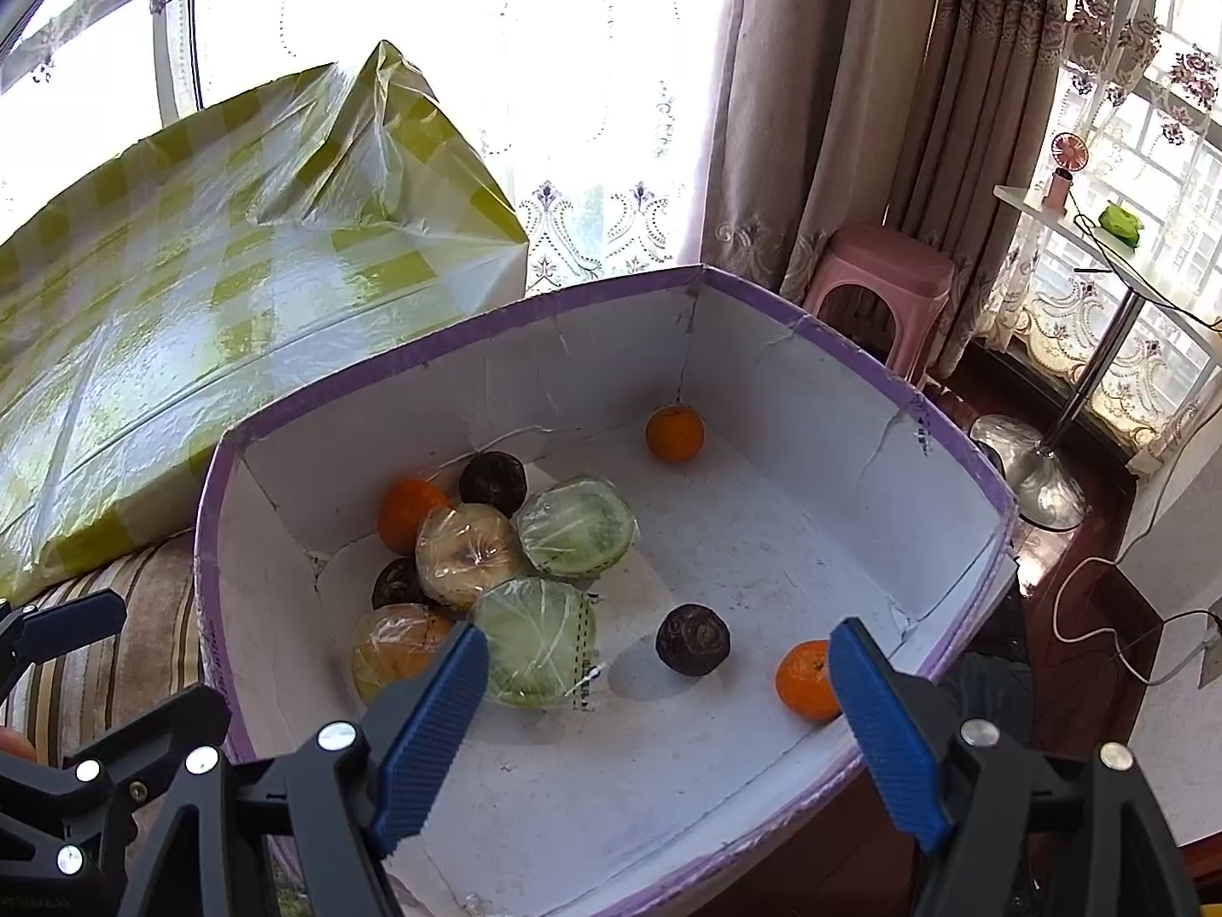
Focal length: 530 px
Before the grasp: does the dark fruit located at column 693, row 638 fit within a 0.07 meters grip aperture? Yes
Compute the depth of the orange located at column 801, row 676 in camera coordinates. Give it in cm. 23.6
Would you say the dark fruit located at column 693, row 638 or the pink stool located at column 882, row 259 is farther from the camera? pink stool
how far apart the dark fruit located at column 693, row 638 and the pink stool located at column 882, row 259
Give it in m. 1.016
